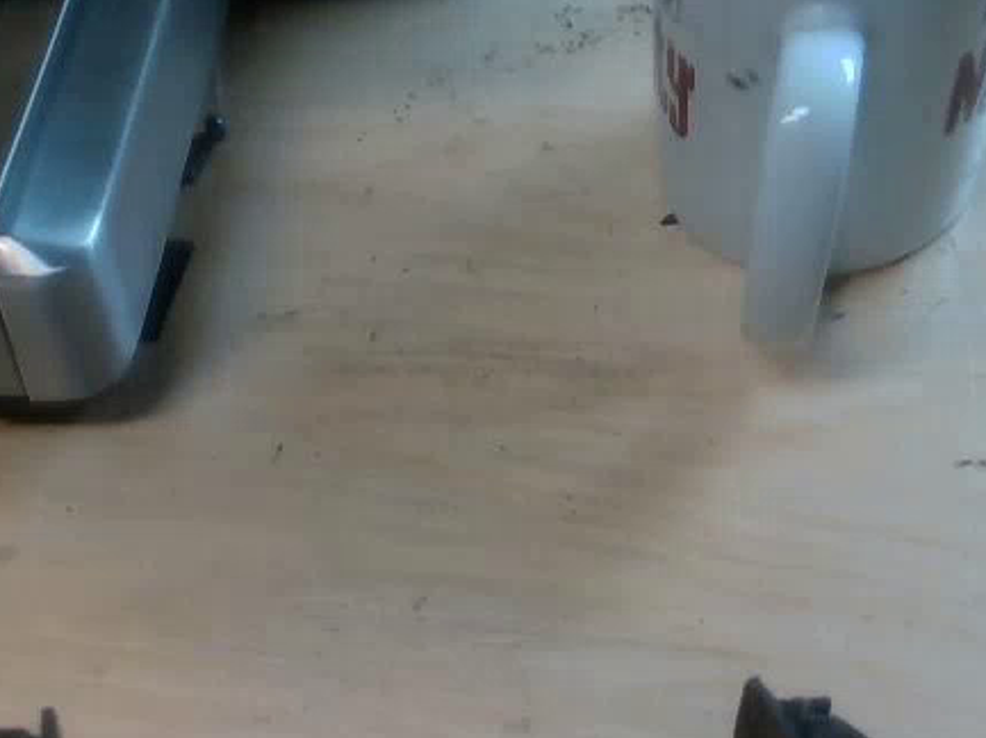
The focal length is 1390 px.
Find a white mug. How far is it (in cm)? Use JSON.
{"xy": [832, 108], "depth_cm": 27.2}
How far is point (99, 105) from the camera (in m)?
0.344
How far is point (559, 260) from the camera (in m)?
0.363
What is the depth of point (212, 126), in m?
0.405
